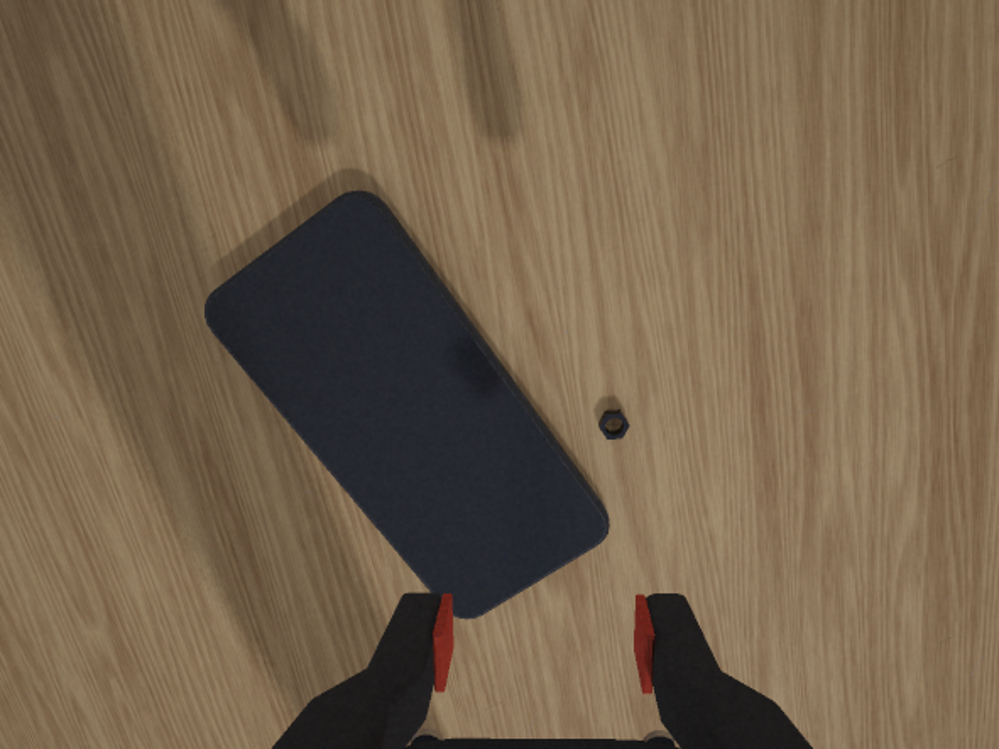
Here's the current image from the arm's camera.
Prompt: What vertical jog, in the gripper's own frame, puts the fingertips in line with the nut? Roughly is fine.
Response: It's 1 cm up.

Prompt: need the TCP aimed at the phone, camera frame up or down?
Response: That's a move up.

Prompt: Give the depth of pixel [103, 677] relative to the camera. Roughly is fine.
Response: Somewhere near 30 cm.

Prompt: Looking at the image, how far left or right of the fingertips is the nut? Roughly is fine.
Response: Roughly 3 cm to the right.

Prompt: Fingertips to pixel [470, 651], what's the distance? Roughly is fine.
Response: 14 cm away.

